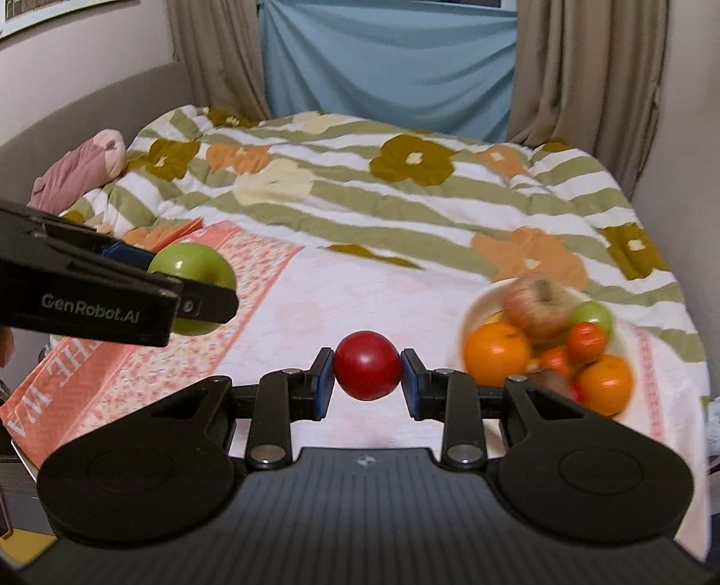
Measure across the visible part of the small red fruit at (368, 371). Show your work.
Physical span ≈ 2.8 cm
Endpoints: (356, 332), (378, 399)
Span in pixels = √((378 − 356)² + (399 − 332)²) = 71 px
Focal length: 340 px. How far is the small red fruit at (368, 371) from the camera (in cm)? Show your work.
Depth = focal length × physical span ÷ span in pixels = 340 × 2.8 ÷ 71 = 13.4 cm
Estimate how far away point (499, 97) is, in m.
1.220
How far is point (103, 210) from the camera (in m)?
0.746
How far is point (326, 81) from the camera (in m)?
1.364
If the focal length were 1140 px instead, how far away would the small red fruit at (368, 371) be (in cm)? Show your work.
Depth = focal length × physical span ÷ span in pixels = 1140 × 2.8 ÷ 71 = 45.0 cm
